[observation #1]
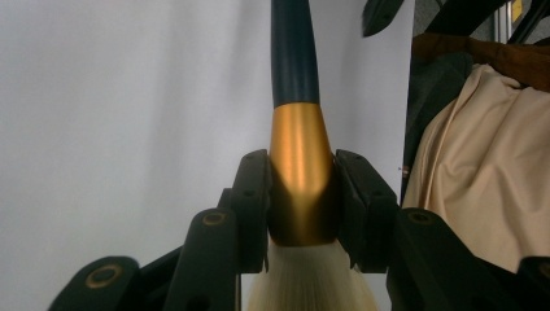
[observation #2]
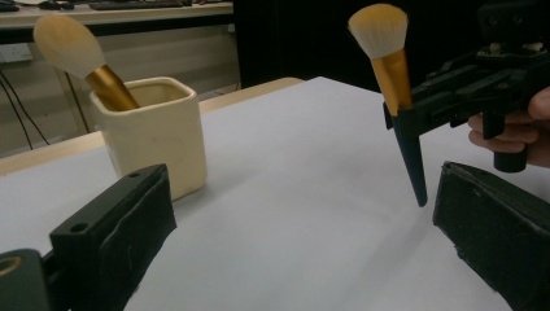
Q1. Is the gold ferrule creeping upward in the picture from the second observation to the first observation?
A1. no

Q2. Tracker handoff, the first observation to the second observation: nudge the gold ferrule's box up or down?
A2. up

